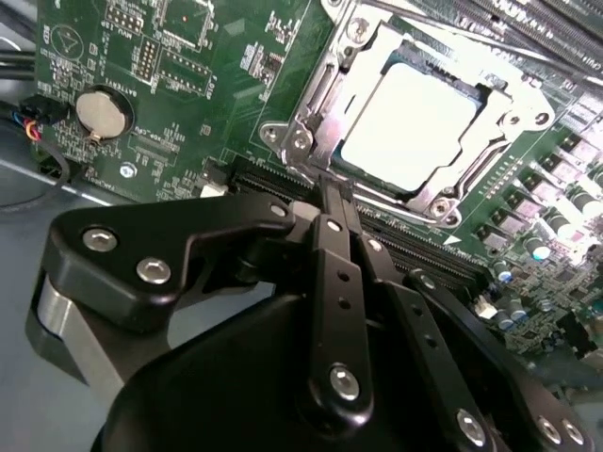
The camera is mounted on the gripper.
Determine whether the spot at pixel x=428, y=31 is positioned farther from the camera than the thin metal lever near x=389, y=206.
no
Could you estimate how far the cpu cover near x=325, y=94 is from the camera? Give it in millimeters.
That's 141 millimeters.
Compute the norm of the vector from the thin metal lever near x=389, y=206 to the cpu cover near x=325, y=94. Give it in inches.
2.3 inches
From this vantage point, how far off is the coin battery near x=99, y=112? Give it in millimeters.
It's roughly 151 millimeters from the lens.
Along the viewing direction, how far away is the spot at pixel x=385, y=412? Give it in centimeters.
7.0 centimeters or so.
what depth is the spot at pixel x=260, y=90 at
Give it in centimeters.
Around 14.8 centimeters.
